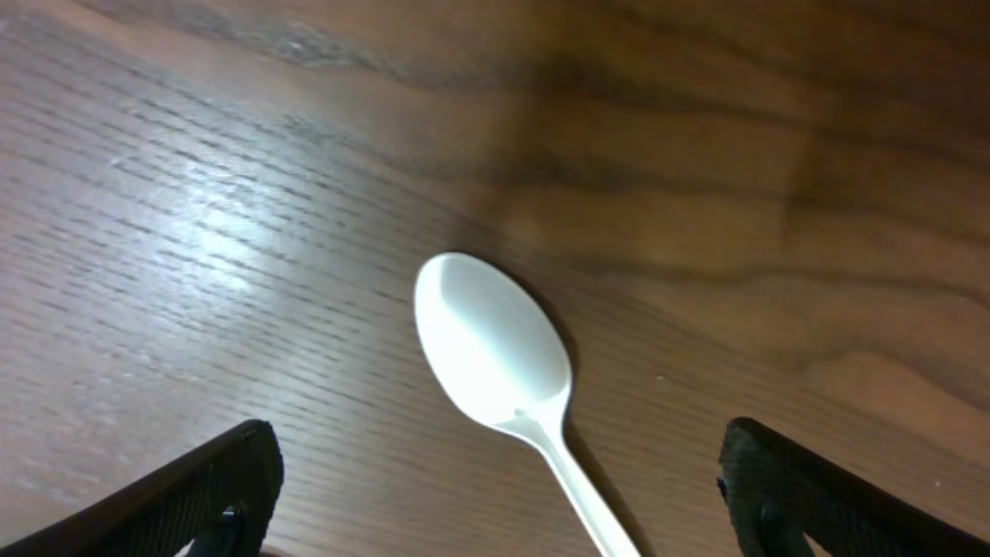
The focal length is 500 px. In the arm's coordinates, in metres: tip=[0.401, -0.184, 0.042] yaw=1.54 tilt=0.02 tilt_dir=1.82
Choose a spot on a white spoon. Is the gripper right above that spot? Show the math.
White spoon: pixel (492, 347)
Spot straight below the gripper: (487, 322)
Offset right in the picture: about 0.001 m
Offset up in the picture: about -0.008 m
Picture right, in the arm's axes = (cos(yaw), sin(yaw)) = (cos(1.54), sin(1.54)) = (0.031, 1.000)
Picture up, in the arm's axes = (-sin(yaw), cos(yaw)) = (-1.000, 0.031)
Move = offset right * picture right + offset up * picture up = 0.001 * (0.031, 1.000) + (-0.008) * (-1.000, 0.031) = (0.008, 0.001) m
Target = tip + move = (0.401, -0.184) + (0.008, 0.001) = (0.409, -0.183) m
Length of the move = sqrt(0.008^2 + 0.001^2) = 0.008 m
Lined up (within 0.02 m)? 0.008 < 0.02, so yes
